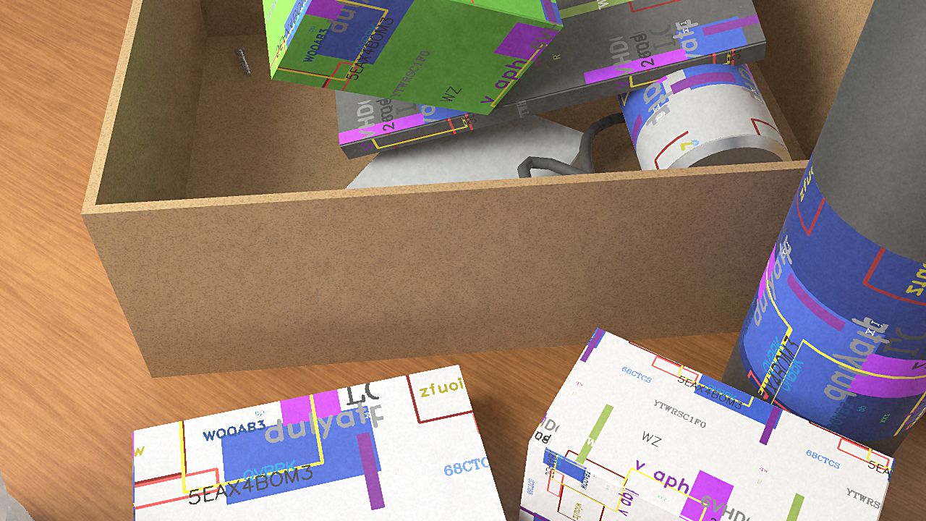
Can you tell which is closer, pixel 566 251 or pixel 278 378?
pixel 566 251

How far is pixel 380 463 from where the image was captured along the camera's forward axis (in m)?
0.402

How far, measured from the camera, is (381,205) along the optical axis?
0.387 meters

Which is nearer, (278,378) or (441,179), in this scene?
(278,378)

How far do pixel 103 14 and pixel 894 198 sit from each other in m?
0.581

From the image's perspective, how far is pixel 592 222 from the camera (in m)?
0.409

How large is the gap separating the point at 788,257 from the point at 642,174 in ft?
0.231

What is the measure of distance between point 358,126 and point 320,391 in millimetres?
152

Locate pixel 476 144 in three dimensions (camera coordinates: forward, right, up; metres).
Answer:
(0.541, 0.008, 0.070)

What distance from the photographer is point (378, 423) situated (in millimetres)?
415

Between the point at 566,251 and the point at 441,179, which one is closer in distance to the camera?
the point at 566,251

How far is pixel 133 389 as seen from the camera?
0.458 meters

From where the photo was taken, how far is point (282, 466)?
0.400 meters

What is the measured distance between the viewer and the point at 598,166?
1.865 feet

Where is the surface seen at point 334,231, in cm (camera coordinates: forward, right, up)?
(39.6, -5.6, 1.3)

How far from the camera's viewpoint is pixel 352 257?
410 mm

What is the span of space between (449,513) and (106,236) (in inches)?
7.41
